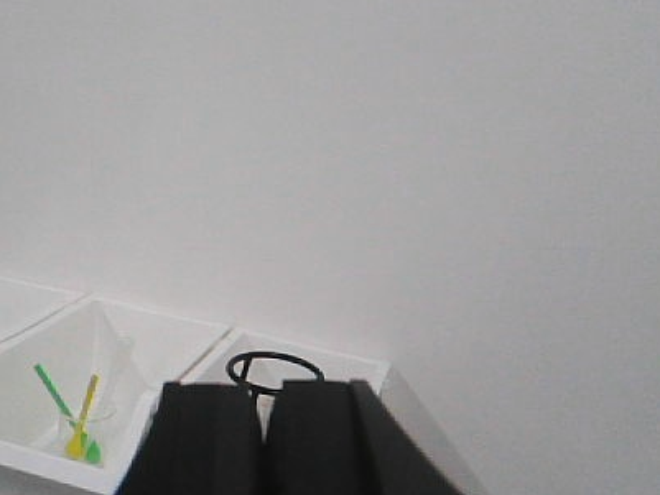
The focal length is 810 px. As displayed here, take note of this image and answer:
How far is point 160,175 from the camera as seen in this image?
79.7 centimetres

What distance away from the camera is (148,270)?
2.695 feet

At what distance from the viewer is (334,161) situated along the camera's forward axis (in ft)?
2.490

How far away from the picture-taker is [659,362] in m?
0.740

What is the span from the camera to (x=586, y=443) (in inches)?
30.23

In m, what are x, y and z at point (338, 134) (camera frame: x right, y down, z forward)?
(0.008, -0.106, 0.753)

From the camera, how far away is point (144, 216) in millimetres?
809

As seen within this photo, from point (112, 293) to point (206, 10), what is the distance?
306 millimetres

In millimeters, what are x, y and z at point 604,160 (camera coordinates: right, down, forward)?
(233, -75, 714)

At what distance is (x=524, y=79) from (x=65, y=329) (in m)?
0.480

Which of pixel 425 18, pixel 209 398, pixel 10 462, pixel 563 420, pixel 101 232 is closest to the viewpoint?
pixel 209 398

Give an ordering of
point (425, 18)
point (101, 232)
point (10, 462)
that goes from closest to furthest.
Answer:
point (10, 462), point (425, 18), point (101, 232)

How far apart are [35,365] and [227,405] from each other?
0.627 meters

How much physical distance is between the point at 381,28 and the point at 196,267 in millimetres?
293

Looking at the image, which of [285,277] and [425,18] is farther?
[285,277]

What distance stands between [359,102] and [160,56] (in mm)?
200

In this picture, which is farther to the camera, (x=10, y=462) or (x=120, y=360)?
(x=120, y=360)

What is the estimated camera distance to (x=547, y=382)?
0.763m

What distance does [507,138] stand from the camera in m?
0.725

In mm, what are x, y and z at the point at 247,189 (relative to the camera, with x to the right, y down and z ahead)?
(-80, -56, 782)

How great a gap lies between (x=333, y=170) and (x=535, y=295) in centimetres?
21.4

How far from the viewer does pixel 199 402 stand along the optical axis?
0.349 feet

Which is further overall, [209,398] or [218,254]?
[218,254]
